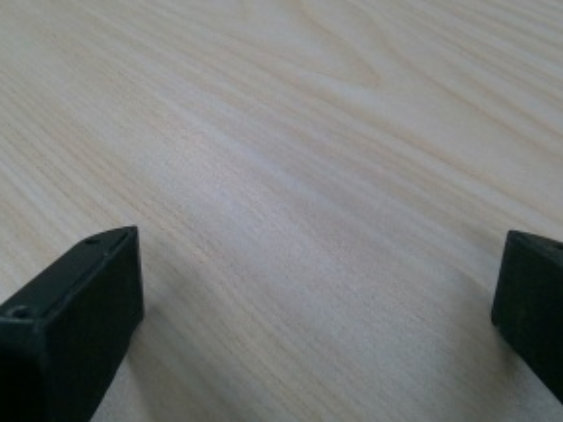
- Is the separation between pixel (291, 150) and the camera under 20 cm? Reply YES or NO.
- YES
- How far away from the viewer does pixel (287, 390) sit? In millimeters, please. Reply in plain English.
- From the lens, pixel (287, 390) is about 92 mm away.
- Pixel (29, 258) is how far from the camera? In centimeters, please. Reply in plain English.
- The camera sees pixel (29, 258) at a depth of 10.7 cm.
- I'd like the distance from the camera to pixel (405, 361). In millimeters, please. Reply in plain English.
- Seen from the camera, pixel (405, 361) lies at a depth of 96 mm.
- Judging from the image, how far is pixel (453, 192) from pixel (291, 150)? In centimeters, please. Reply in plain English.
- From pixel (453, 192) to pixel (291, 150) it is 4.7 cm.
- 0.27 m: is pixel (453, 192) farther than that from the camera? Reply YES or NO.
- NO
